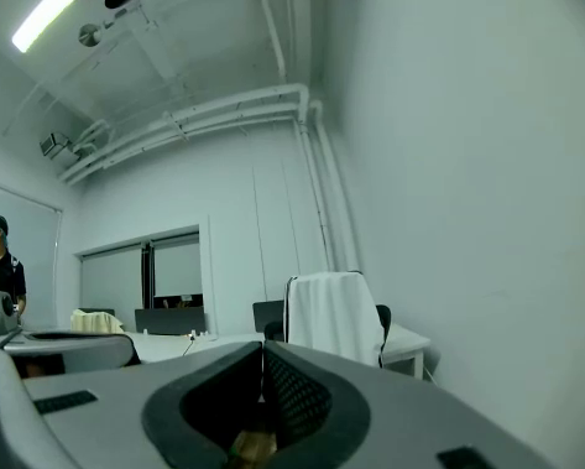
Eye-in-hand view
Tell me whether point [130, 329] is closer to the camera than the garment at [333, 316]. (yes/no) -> No
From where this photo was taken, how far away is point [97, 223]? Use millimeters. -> Roughly 1651 mm from the viewpoint.
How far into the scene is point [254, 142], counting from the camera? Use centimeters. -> It's roughly 188.7 cm from the lens.
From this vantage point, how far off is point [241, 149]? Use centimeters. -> The depth is 186.5 cm.
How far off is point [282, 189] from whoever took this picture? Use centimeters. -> 173.8 cm or so.
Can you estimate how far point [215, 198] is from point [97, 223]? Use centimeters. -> My estimate is 174.7 cm.
